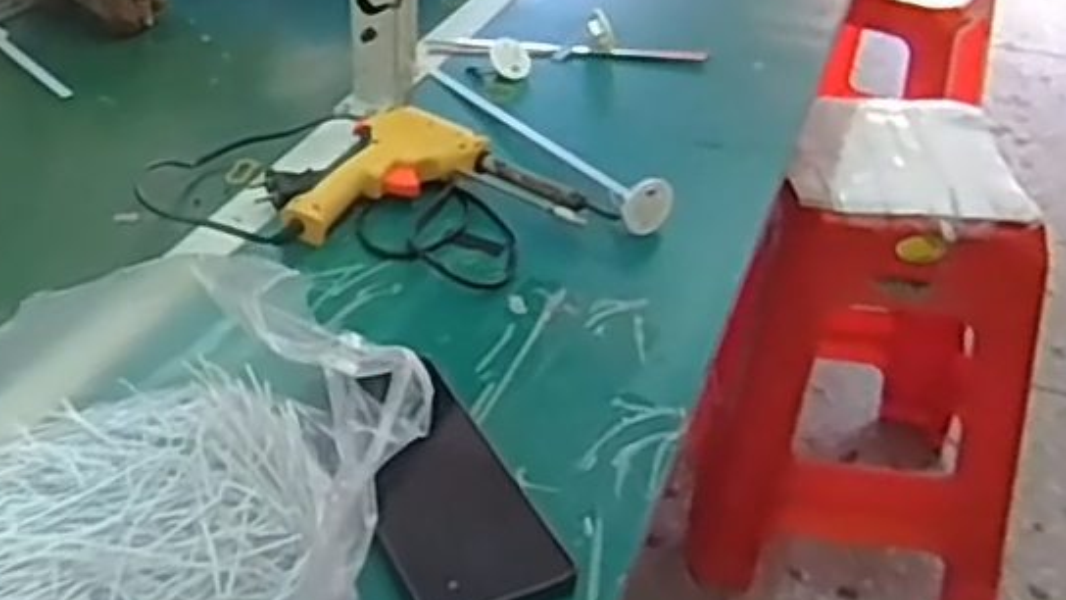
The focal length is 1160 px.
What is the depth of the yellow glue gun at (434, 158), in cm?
81.7
